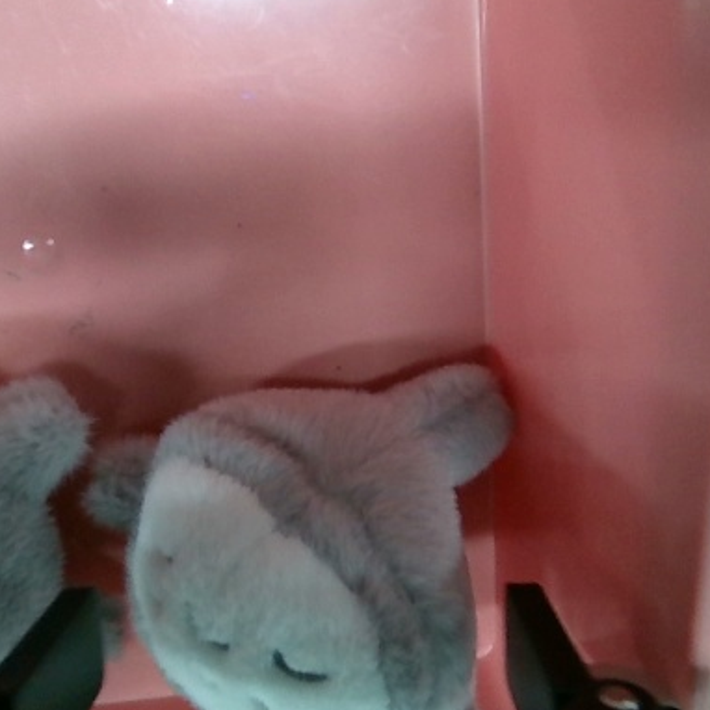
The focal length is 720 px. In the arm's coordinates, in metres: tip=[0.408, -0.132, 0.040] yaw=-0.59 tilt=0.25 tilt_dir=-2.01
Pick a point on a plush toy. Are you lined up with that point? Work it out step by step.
Plush toy: at (298, 578)
Going straight down, the gripper lands at: (302, 601)
Offset right in the image: about 0.000 m
Offset up in the image: about 0.020 m
Image right, in the arm's axes = (cos(yaw), sin(yaw)) = (cos(-0.59), sin(-0.59)) = (0.831, -0.556)
Image up, in the arm's axes = (-sin(yaw), cos(yaw)) = (0.556, 0.831)
Move = offset right * image right + offset up * image up = 0.000 * (0.831, -0.556) + 0.020 * (0.556, 0.831) = (0.011, 0.017) m
Goal = tip + move = (0.408, -0.132) + (0.011, 0.017) = (0.419, -0.115) m
Distance to move = sqrt(0.011^2 + 0.017^2) = 0.02025 m
Lined up (within 0.02 m)? 0.02025 >= 0.02, so no
